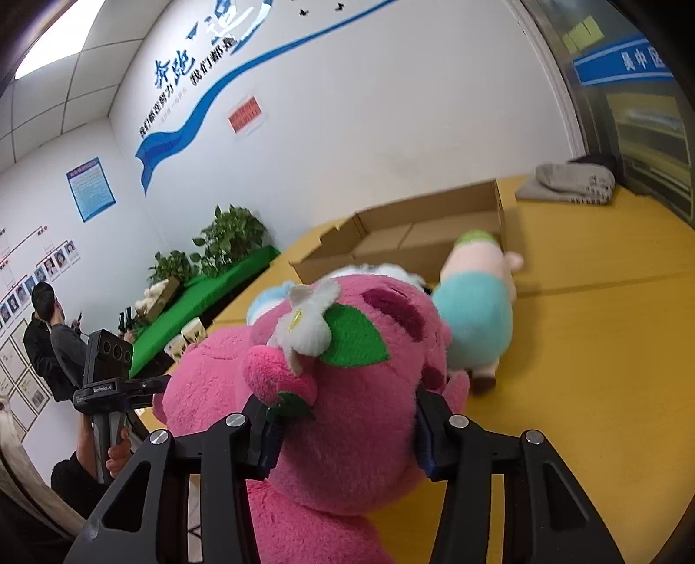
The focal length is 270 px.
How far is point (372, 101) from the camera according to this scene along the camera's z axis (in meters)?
0.87

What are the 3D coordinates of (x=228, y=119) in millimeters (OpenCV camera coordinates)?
(-649, -1015, 1137)

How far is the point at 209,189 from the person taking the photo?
4.928ft

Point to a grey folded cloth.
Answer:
(573, 182)

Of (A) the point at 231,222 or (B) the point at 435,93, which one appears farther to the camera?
(A) the point at 231,222

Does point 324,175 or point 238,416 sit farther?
point 324,175

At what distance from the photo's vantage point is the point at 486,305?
23.3cm

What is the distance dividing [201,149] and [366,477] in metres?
1.85

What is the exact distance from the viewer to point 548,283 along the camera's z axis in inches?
12.56

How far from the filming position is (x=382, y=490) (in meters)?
0.08

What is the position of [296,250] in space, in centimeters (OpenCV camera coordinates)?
(-19.8, -20.3, 108.8)

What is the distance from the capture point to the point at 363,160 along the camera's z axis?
3.451ft

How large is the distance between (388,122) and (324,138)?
0.31 m

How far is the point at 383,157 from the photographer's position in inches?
39.85

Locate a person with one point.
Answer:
(47, 342)

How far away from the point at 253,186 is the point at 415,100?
989 mm

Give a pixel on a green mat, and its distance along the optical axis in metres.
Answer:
(208, 295), 1.208 metres

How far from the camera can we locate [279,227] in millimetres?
1475

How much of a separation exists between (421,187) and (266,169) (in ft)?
2.67

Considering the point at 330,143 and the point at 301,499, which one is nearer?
the point at 301,499

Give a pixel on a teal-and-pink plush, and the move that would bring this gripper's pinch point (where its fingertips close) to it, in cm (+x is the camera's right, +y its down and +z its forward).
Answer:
[478,303], offset (13.0, -3.2, 10.7)
